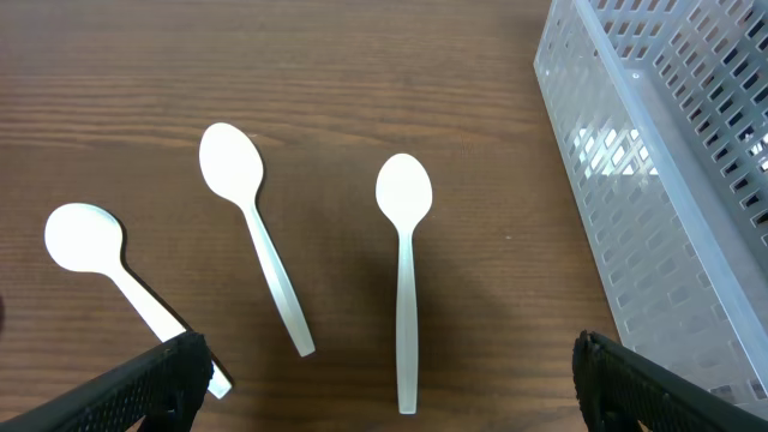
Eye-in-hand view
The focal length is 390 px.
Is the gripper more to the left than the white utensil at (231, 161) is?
no
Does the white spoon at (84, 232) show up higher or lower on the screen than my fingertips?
higher
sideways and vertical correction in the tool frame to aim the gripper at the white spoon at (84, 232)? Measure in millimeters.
left: 183 mm / down: 39 mm
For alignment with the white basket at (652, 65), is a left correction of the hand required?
no
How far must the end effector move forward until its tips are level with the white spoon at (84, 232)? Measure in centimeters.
13.5 cm
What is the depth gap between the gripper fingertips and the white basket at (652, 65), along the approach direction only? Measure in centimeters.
29.1 cm
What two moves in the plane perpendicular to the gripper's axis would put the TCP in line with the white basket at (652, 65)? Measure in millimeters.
right: 232 mm / up: 43 mm
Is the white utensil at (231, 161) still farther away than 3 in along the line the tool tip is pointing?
yes
